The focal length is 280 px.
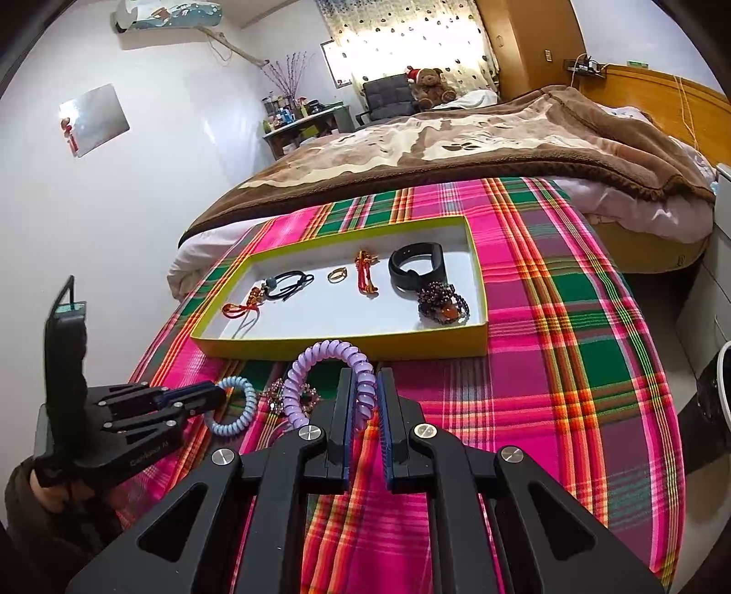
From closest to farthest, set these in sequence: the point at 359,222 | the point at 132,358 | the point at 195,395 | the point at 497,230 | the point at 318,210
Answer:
1. the point at 195,395
2. the point at 497,230
3. the point at 359,222
4. the point at 318,210
5. the point at 132,358

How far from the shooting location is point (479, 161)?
0.483 m

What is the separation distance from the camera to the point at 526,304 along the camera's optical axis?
200 mm

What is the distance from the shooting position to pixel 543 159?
423mm

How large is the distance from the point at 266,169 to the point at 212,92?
1.385 meters

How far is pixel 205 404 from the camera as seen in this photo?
0.191 meters

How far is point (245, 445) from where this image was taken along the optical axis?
0.605 ft

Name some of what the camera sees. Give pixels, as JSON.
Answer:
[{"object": "lilac coil hair tie", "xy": [320, 365]}]

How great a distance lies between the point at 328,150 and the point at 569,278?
1.337m

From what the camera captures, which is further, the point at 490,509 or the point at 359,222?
the point at 359,222

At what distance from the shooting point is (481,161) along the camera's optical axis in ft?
1.579

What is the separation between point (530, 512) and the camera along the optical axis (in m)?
0.041

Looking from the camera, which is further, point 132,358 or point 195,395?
point 132,358

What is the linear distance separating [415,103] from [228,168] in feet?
5.395

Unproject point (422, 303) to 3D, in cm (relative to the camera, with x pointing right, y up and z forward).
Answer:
(4.6, 0.3, 21.8)

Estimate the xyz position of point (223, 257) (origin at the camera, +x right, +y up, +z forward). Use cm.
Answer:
(-26.1, 9.2, 47.5)

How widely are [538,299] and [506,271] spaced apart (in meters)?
0.046

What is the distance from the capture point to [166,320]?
1299mm
